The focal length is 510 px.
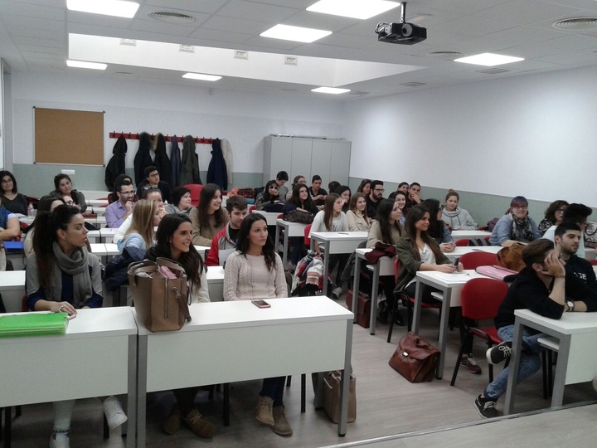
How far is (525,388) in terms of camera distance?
3.91 metres

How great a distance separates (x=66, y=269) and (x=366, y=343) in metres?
2.77

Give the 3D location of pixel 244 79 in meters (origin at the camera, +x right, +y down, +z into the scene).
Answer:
(-0.99, -2.63, 9.25)

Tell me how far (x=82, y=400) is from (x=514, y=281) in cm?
300

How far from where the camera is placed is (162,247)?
317 centimetres

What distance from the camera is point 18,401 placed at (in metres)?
2.37

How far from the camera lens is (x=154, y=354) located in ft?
8.43

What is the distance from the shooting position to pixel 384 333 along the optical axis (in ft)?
16.4

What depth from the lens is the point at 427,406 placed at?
11.6ft

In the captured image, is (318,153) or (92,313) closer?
(92,313)

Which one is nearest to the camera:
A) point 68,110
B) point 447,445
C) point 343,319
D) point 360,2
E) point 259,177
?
point 447,445

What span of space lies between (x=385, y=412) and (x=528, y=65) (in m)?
5.31

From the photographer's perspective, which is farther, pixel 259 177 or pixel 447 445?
pixel 259 177

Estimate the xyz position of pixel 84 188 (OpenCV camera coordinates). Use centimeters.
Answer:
(-430, -71, 1023)

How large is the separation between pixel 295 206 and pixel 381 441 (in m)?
4.98

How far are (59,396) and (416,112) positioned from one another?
873cm

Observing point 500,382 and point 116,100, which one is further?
point 116,100

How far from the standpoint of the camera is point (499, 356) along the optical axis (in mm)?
3426

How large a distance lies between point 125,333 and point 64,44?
5.38 metres

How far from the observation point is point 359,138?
469 inches

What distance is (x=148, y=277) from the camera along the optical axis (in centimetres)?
240

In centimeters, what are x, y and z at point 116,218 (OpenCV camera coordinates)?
(-206, -6, 576)

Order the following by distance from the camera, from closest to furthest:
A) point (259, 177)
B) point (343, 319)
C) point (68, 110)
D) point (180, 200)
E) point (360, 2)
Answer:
1. point (343, 319)
2. point (360, 2)
3. point (180, 200)
4. point (68, 110)
5. point (259, 177)
